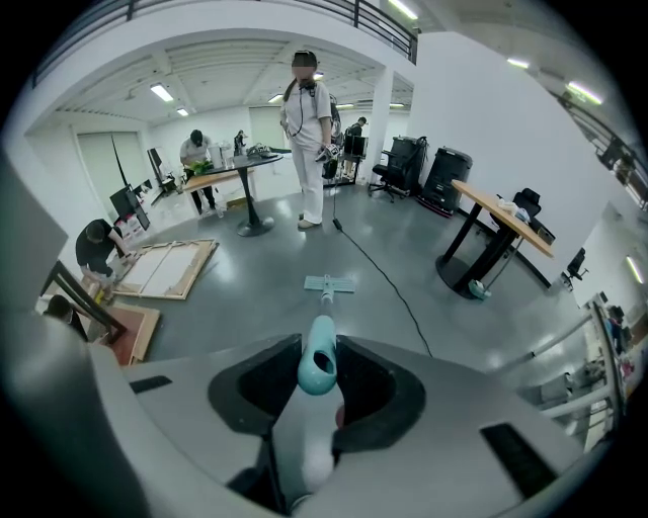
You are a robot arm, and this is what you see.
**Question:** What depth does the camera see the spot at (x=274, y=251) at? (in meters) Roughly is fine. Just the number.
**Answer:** 1.3

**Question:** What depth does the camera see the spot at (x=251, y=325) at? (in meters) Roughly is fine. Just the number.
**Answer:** 0.8

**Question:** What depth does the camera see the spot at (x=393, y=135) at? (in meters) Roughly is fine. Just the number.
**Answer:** 2.9

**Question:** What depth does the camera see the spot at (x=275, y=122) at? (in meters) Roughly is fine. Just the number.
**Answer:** 3.9

